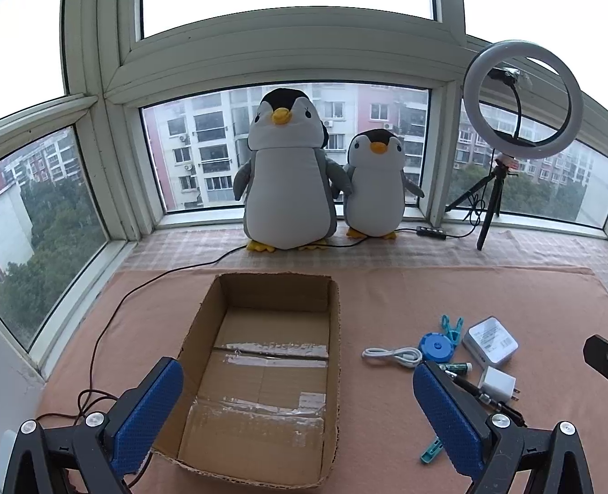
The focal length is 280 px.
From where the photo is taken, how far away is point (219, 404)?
27.2 cm

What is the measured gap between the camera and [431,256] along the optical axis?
0.509m

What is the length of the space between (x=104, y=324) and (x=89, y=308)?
0.254ft

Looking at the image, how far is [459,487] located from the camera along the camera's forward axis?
171mm

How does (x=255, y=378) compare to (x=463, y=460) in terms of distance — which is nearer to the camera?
(x=463, y=460)

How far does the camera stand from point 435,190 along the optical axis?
569 mm

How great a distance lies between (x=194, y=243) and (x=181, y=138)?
0.810 ft

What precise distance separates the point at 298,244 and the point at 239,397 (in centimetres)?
30.8

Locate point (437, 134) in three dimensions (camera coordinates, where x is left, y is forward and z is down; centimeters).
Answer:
(-27.9, 50.4, -24.2)

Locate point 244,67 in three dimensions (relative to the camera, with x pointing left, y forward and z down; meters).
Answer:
(0.105, 0.426, -0.333)

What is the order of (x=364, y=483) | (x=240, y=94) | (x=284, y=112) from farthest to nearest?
1. (x=240, y=94)
2. (x=284, y=112)
3. (x=364, y=483)

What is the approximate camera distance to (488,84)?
0.394m

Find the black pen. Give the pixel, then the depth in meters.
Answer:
(483, 396), 0.247 meters

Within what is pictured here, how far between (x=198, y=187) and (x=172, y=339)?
0.395 m

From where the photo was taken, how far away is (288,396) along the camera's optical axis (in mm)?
283

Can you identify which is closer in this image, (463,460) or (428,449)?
(463,460)

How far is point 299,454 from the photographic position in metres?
0.223

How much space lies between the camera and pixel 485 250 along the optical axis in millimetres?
525
